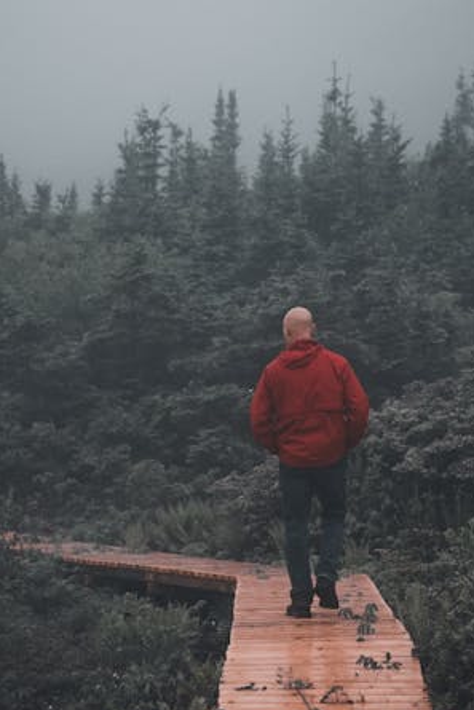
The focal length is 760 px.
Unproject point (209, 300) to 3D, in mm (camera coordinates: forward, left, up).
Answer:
(22082, 766, 1536)

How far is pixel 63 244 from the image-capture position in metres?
32.6

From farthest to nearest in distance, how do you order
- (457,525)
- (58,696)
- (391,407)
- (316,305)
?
(316,305)
(391,407)
(457,525)
(58,696)

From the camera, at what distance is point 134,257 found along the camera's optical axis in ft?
68.5

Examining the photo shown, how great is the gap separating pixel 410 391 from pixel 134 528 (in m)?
7.09

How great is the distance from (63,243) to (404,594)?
2761cm

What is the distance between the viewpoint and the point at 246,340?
752 inches

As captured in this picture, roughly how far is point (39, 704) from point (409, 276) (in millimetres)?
21140

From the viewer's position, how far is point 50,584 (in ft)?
36.6

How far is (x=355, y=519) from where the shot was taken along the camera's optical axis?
38.3 ft

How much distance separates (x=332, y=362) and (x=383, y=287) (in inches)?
522

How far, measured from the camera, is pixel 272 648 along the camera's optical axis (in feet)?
20.9

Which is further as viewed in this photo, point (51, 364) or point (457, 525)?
point (51, 364)

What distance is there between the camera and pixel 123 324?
804 inches

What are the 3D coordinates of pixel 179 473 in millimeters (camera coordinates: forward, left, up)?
(16512, 1244, -2569)

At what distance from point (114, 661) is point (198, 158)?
51267mm

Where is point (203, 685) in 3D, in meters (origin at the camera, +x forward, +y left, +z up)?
(6.99, 0.32, -3.09)

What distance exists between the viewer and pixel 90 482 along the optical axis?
17081mm

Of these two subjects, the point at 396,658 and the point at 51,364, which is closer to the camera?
the point at 396,658

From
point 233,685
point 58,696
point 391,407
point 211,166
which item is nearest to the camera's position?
point 233,685

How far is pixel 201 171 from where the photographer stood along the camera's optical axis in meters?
48.6

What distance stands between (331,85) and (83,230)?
28452mm

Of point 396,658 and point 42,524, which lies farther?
point 42,524
